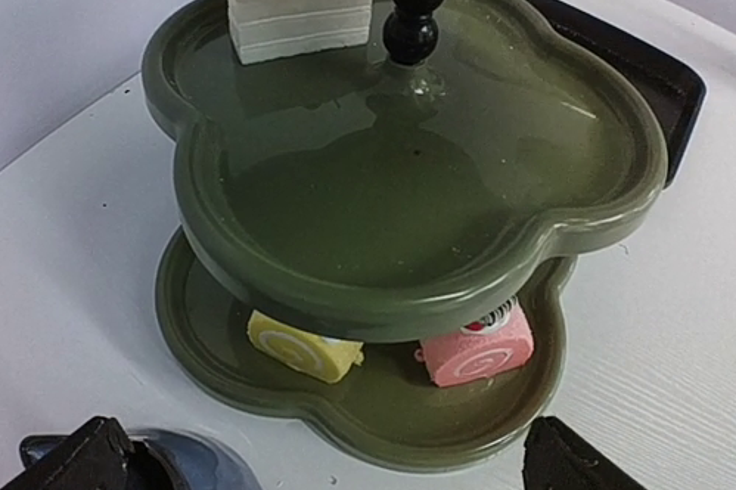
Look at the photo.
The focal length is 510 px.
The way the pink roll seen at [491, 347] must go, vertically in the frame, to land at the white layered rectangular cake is up.
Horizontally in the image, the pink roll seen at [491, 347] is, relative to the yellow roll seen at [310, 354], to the right.
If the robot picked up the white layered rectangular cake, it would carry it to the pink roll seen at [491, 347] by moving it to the right in the frame.
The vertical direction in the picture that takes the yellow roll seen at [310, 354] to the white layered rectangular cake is up.
